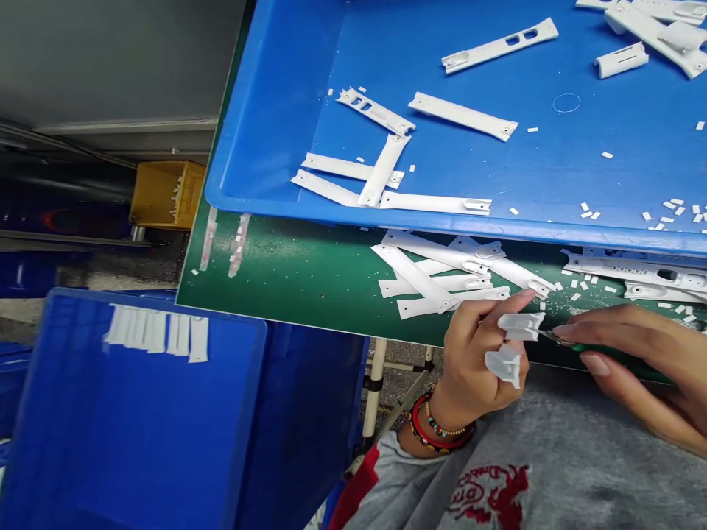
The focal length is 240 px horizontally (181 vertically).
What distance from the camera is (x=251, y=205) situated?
0.763 ft

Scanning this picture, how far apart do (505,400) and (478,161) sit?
0.26 metres

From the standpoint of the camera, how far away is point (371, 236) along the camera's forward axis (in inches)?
10.52

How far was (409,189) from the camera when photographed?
23.8 centimetres

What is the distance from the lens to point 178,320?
1.845 feet

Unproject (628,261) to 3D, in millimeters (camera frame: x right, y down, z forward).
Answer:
(207, -3, 126)

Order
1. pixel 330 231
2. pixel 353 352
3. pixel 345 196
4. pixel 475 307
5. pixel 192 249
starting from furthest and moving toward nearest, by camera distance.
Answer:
1. pixel 353 352
2. pixel 192 249
3. pixel 330 231
4. pixel 345 196
5. pixel 475 307

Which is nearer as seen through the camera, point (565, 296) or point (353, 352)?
point (565, 296)

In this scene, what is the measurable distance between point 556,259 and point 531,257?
0.071 feet

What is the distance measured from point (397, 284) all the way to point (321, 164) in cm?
18.3

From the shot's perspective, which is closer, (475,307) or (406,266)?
(475,307)

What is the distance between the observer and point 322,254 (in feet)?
0.98

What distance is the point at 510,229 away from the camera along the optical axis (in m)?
0.13

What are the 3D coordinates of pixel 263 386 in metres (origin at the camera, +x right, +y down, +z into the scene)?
(-0.107, 0.205, 0.375)

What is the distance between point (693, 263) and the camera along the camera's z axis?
103 mm

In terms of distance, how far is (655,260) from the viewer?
0.12 metres

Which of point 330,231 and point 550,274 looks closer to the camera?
point 550,274

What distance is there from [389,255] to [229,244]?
21.6 cm

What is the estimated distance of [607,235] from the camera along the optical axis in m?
0.10

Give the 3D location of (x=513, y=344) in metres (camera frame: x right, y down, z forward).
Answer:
(0.091, 0.064, 0.121)

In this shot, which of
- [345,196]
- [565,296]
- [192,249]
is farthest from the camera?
[192,249]

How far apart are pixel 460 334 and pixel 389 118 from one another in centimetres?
28.0

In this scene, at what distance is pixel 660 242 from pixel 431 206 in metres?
0.17
